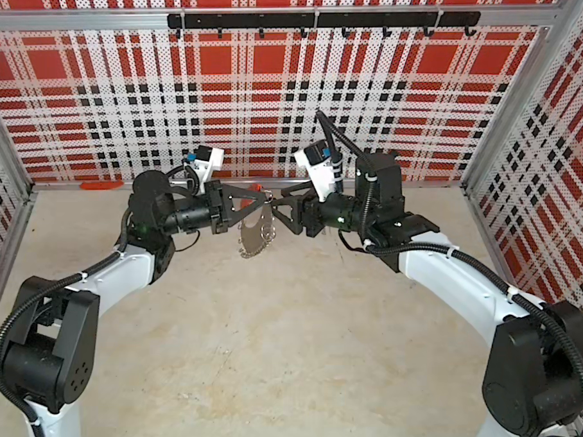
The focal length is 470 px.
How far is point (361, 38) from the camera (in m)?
0.986
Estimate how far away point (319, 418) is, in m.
0.863
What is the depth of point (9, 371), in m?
0.523
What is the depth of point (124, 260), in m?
0.661
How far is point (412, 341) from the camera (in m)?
0.961
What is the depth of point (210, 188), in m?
0.761
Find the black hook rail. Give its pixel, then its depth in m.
(429, 20), 0.905 m
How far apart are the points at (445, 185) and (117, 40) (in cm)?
90.7
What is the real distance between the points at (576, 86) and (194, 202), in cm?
77.2
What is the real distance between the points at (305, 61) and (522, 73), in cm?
47.0
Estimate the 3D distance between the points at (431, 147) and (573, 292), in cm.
47.2
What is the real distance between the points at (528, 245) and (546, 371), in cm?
67.0
